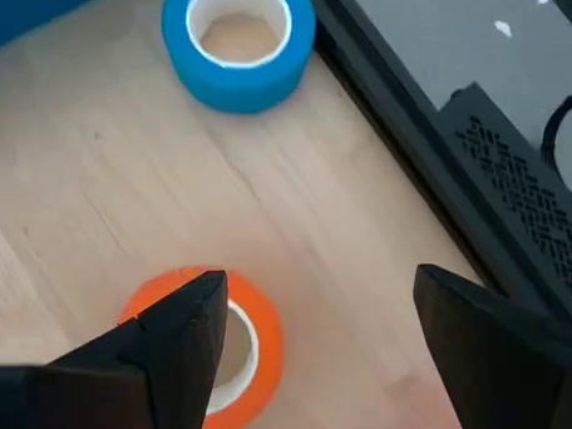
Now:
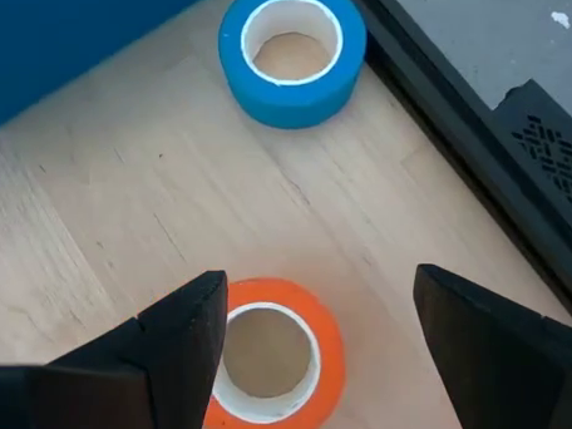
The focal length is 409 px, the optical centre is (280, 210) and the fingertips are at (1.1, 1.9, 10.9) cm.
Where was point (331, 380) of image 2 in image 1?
[269, 369]
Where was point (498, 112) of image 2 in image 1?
[444, 113]
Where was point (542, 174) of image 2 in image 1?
[480, 173]
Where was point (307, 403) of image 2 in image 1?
[245, 392]
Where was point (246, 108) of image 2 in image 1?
[191, 89]
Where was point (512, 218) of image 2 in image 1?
[449, 212]
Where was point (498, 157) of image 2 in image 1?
[440, 153]
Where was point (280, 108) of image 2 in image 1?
[226, 91]
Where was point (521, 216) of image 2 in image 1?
[459, 211]
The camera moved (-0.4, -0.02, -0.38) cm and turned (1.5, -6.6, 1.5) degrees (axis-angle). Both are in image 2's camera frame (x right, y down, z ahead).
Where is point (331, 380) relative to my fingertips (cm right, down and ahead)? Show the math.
Match in image 1: (269, 369)
Lens distortion: small
Corrected for the turn = (269, 369) rotated by (-1.5, 6.6, -1.5) degrees = (321, 382)
Shift in x = 321 - 331 = -10 px
Pixels from centre = 321 - 280 = 41 px
Depth = (focal length * move right - pixels from centre * move ahead) / shift = (409 * (-0.4) - 41 * (-0.38)) / (-10) = (-163.6 - (-15.58)) / (-10) = -148.02 / (-10) = 14.8 cm
Right of the camera = (x - centre x) * depth / focal length = (331 - 280) * 14.8 / 409 = 1.8 cm
Down from the camera = (y - centre y) * depth / focal length = (380 - 210) * 14.8 / 409 = 6.2 cm
Offset = (right, down, depth) - fingertips = (1.8, 6.2, 14.8) - (1.1, 1.9, 10.9) = (0.7, 4.3, 3.9) cm
Would the fingertips close on that exact spot? no
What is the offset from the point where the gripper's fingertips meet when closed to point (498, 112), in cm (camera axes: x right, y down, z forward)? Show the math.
Match in image 1: (444, 113)
Lens distortion: small
Corrected for the turn = (444, 113) rotated by (-1.5, 6.6, -1.5) degrees = (498, 114)
Shift in y = 114 - 112 = 2 px, too small to triangulate
Depth by eye: about 17.6 cm
Right of the camera = (x - centre x) * depth / focal length = (498 - 280) * 17.6 / 409 = 9.4 cm
Down from the camera = (y - centre y) * depth / focal length = (112 - 210) * 17.6 / 409 = -4.2 cm
Offset = (right, down, depth) - fingertips = (9.4, -4.2, 17.6) - (1.1, 1.9, 10.9) = (8.3, -6.1, 6.7) cm
Would the fingertips close on that exact spot? no
